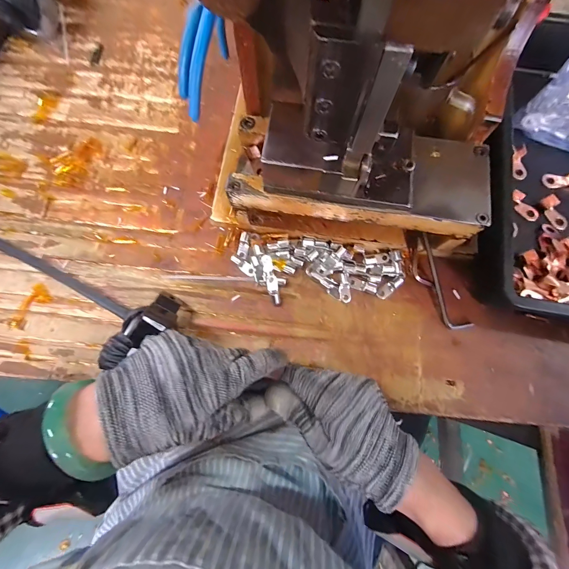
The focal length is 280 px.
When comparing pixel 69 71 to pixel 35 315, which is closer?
pixel 35 315

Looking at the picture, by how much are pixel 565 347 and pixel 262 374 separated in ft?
1.11

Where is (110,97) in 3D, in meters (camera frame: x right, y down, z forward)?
(-0.234, -0.252, 0.382)

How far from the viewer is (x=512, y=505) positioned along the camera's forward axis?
0.83m

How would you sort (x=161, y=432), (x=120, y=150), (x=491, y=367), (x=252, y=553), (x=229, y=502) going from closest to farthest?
(x=161, y=432) → (x=252, y=553) → (x=229, y=502) → (x=491, y=367) → (x=120, y=150)

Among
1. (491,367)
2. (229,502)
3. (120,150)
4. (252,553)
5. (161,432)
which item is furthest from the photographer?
(120,150)

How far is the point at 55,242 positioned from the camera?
13.22 inches

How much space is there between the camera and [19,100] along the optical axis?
0.38 m

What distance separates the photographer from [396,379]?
299 millimetres

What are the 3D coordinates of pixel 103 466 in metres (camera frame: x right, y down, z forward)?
(-0.119, 0.120, 0.187)

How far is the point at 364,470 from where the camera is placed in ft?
0.63

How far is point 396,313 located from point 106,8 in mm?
599

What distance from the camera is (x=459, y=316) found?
0.31 metres

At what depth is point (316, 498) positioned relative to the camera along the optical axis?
33.8 cm

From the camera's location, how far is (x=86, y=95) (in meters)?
0.38

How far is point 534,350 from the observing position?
31.0cm

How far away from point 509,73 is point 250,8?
23.9 cm

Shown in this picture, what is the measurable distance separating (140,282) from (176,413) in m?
0.20

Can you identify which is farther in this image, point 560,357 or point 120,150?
point 120,150

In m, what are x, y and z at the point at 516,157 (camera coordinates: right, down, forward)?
(0.291, -0.160, 0.355)

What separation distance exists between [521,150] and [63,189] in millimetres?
572

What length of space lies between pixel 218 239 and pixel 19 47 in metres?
0.41
